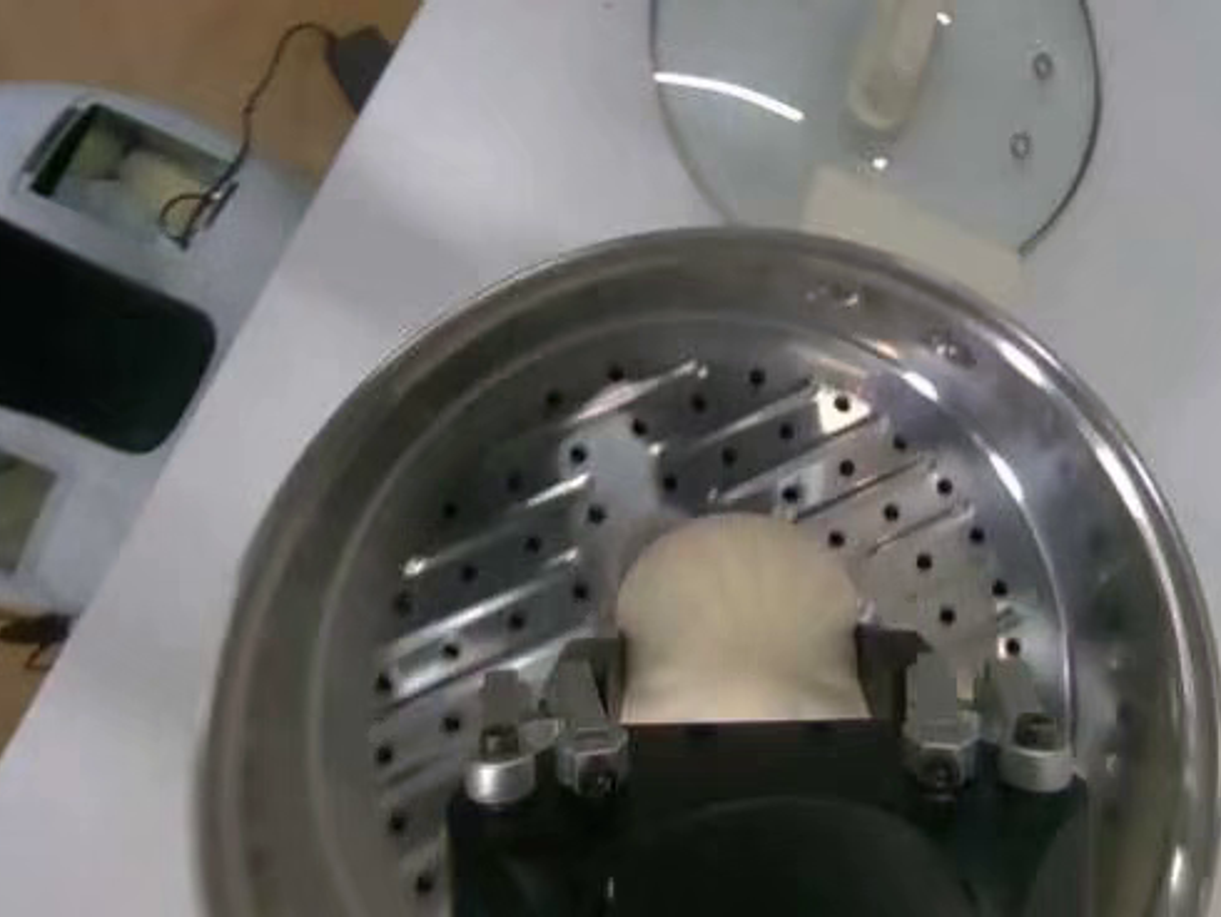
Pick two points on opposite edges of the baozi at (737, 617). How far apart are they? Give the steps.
Physical span ≈ 6.8 cm
Edge pixels: (619, 620), (861, 615)
Apparent span = √((861 − 619)² + (620 − 615)²) = 242 px
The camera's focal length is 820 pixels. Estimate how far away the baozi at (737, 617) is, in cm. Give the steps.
Distance from the camera = focal length × physical span ÷ apparent span = 820 × 6.8 ÷ 242 = 23.0 cm
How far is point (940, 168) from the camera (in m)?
0.50
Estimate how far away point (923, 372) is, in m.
0.31
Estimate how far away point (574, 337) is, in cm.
30.4
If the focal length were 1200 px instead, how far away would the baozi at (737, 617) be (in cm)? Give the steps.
Distance from the camera = focal length × physical span ÷ apparent span = 1200 × 6.8 ÷ 242 = 33.7 cm
